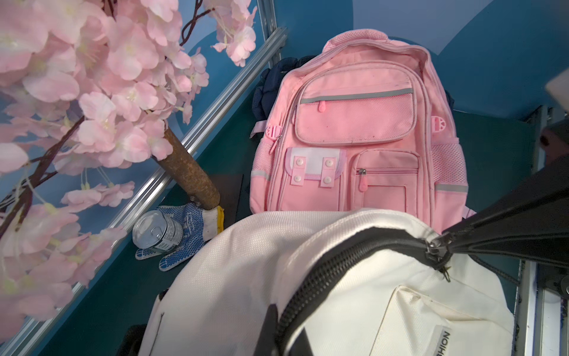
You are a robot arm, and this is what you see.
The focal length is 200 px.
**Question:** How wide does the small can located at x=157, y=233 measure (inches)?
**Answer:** 3.7 in.

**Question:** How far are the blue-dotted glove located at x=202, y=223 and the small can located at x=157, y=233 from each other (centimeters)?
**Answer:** 8.5 cm.

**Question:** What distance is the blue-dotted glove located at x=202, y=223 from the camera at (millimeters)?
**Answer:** 436 mm.

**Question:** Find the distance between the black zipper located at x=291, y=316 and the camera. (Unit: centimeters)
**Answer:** 7.8 cm.

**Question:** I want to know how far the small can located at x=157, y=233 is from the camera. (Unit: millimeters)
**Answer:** 397 mm.

